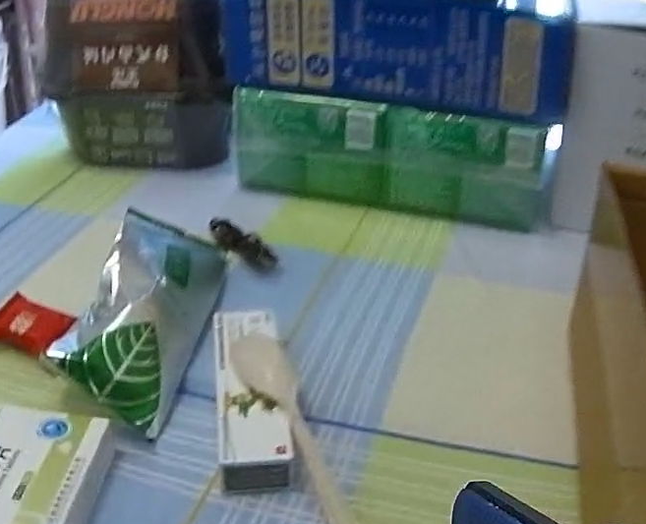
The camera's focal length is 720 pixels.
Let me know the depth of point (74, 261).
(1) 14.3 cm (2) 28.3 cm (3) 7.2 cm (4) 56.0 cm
4
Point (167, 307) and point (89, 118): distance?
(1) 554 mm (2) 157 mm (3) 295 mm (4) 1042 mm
3
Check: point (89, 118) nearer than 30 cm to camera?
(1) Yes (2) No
2
